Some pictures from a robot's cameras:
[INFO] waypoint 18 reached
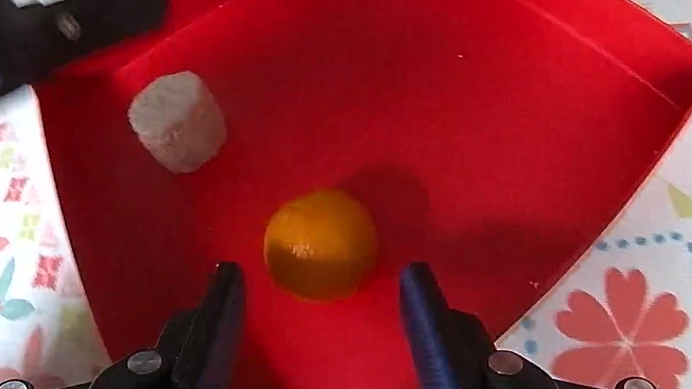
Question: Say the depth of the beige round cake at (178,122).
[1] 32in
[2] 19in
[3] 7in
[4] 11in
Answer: 3

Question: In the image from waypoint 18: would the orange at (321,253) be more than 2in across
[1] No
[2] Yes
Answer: 1

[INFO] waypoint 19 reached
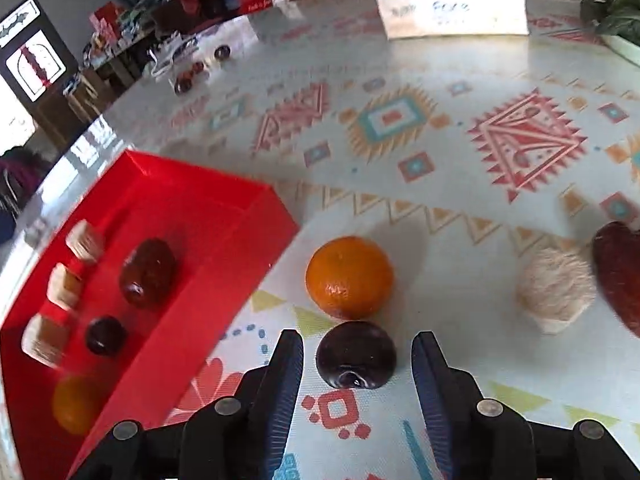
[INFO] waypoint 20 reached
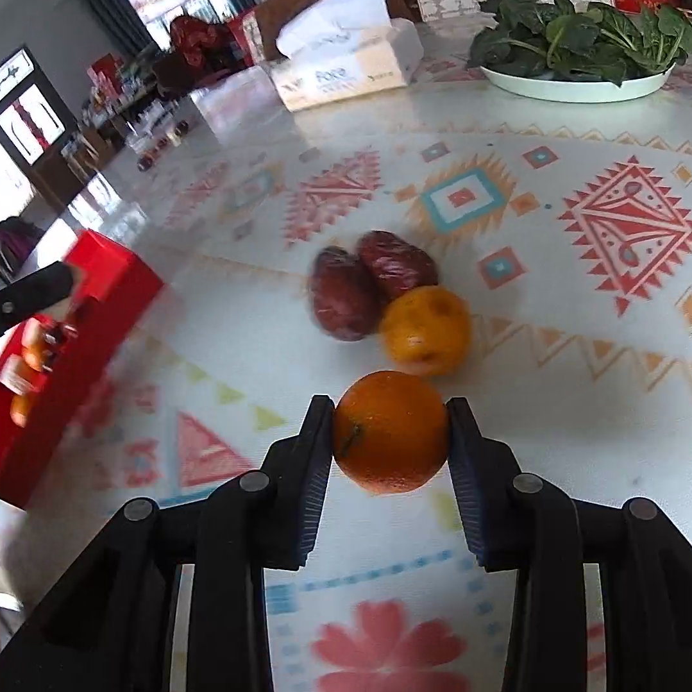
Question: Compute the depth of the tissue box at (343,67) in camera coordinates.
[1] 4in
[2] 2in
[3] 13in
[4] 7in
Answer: 3

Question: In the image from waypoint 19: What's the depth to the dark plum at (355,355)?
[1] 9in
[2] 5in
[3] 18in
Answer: 2

